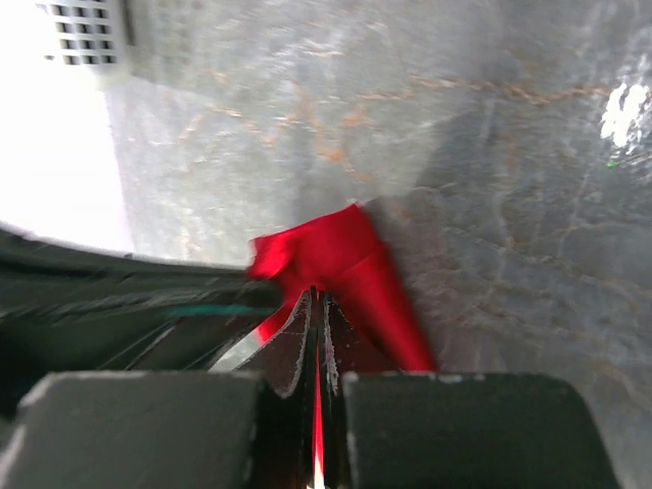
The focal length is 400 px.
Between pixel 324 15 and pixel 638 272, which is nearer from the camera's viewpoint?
pixel 638 272

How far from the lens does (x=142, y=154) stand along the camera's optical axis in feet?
1.295

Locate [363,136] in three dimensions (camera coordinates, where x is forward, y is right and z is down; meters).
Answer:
(0.129, 0.013, -0.035)

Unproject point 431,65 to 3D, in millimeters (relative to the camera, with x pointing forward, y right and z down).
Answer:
(102, 28, -46)

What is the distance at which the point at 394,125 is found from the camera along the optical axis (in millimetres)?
117

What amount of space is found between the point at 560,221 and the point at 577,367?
0.034 metres

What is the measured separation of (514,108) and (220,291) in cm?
10.1

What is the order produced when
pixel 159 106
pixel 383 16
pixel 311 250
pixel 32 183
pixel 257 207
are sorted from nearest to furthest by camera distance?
pixel 383 16
pixel 311 250
pixel 257 207
pixel 159 106
pixel 32 183

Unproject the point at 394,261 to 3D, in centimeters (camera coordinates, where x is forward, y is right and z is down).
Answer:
(13.1, 2.3, 0.5)

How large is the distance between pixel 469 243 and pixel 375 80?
5.6 cm

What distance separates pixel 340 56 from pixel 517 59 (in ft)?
0.198

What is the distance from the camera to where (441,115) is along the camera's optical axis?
0.103 metres

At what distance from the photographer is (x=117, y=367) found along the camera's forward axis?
126mm

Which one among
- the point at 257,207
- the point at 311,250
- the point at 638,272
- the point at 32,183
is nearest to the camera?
the point at 638,272

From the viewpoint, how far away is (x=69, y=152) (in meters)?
0.563

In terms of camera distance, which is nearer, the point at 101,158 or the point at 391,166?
the point at 391,166

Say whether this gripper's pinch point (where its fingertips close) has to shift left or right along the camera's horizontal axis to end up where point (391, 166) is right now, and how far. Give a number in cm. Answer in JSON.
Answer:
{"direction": "right", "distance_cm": 2.3}

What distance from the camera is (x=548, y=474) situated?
0.030 m

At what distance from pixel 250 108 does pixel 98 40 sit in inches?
7.74

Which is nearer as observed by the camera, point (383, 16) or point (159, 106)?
point (383, 16)

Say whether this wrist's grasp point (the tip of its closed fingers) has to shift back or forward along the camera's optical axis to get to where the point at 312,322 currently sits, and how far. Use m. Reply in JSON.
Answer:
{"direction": "back", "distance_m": 0.036}

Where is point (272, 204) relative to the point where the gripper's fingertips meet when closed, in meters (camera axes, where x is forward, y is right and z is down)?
(0.043, -0.023, -0.040)

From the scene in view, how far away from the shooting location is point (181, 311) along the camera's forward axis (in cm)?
12.9

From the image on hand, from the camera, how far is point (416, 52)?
0.104 m

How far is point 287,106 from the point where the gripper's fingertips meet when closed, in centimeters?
7.9

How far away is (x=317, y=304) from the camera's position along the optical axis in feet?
0.432

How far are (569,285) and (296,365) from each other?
6.2 cm
